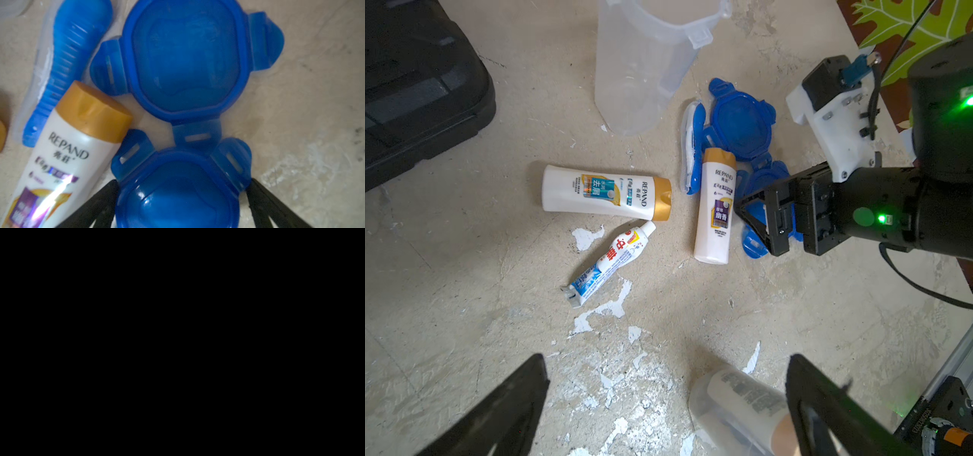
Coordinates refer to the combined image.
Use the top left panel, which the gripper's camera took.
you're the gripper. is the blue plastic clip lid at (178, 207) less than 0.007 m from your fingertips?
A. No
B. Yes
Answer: A
